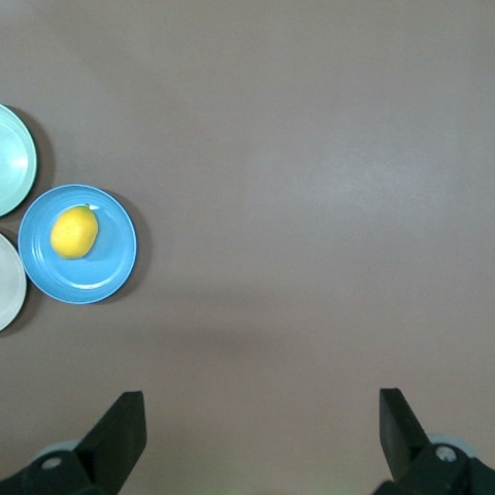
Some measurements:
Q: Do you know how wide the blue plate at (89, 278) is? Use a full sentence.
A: In reality, the blue plate at (89, 278) is 7.6 inches wide.
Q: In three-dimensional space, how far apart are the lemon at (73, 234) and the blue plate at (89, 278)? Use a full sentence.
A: The vector from the lemon at (73, 234) to the blue plate at (89, 278) has a length of 3.6 inches.
